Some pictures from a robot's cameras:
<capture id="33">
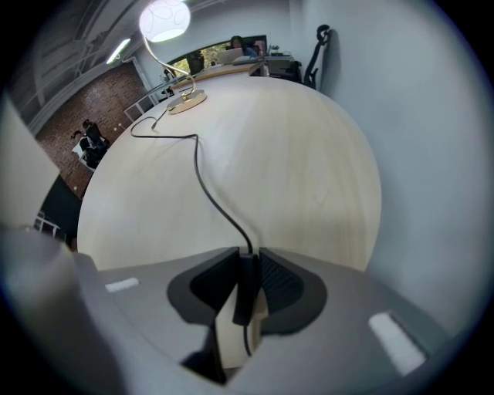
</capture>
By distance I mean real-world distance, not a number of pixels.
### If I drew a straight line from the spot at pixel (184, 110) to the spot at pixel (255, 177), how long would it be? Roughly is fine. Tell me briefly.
37 cm

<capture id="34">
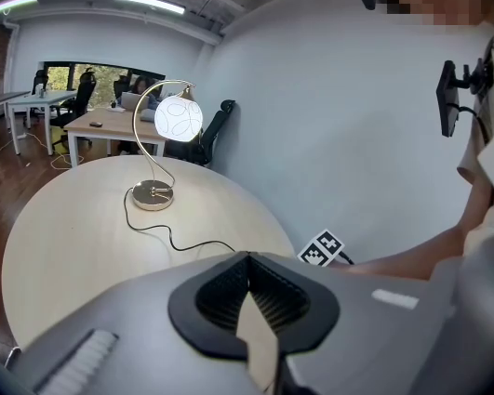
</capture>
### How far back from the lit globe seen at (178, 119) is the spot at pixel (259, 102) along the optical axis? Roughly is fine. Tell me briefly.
About 85 cm further away.

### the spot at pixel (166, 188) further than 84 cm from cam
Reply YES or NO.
NO

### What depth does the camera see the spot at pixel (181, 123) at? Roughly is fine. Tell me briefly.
Maybe 30 cm.

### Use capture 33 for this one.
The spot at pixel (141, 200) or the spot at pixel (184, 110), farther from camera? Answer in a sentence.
I'd go with the spot at pixel (184, 110).

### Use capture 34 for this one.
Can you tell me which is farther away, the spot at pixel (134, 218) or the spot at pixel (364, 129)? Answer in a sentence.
The spot at pixel (364, 129) is further away.

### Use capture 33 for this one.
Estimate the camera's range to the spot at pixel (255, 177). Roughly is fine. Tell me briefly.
Roughly 15 cm.

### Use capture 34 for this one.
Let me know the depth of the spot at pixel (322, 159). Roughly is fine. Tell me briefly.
Close to 77 cm.

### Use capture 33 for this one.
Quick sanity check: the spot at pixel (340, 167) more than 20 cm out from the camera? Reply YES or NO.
NO

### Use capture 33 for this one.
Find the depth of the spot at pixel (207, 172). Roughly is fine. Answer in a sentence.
I'd estimate 16 cm.

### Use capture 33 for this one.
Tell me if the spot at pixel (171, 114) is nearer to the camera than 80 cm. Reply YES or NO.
YES

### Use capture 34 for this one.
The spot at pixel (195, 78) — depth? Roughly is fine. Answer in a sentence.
It's 244 cm away.

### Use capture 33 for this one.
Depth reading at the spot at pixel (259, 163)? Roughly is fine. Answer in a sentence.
Its depth is about 16 cm.

